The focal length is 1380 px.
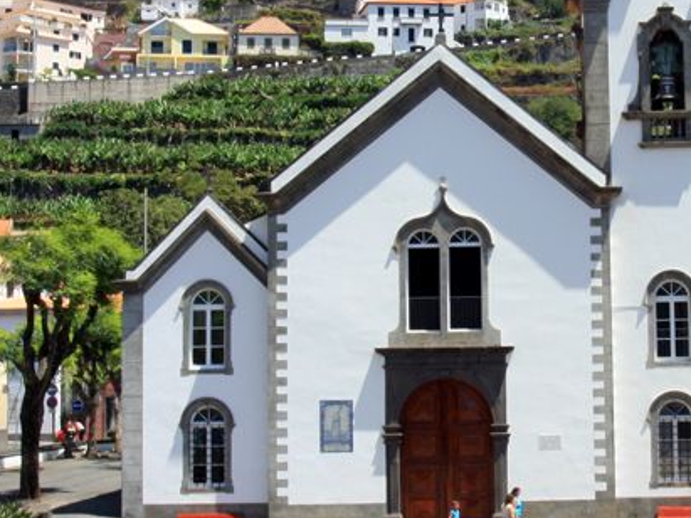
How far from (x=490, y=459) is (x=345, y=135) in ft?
26.2

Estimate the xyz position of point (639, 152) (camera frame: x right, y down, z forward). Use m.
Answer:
(6.72, -2.43, 31.02)

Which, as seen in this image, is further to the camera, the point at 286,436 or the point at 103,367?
the point at 103,367

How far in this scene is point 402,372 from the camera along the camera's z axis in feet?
102

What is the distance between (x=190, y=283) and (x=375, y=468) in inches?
238

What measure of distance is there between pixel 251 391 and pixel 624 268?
8.93 meters

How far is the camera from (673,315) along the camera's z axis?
3068 centimetres

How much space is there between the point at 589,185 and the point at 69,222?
15036mm

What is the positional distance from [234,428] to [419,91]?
8726 mm

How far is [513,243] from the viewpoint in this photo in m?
31.0

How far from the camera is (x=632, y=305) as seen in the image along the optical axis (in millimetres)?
30700

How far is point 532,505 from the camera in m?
30.6

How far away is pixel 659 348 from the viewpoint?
30709 mm

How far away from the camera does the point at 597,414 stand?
99.6 ft

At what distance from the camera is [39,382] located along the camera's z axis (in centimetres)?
3613

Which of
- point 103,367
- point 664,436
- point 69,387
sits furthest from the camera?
point 69,387

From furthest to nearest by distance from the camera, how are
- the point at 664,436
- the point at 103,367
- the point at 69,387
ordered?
the point at 69,387, the point at 103,367, the point at 664,436

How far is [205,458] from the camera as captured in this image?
3242 centimetres

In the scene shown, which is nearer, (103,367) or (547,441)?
(547,441)

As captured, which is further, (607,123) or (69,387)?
(69,387)

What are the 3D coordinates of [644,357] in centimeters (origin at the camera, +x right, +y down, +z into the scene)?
(669, 222, 3058)

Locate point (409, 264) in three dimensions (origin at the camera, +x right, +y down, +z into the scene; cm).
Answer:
(146, 13, 3141)

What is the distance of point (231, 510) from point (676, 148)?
42.7 feet
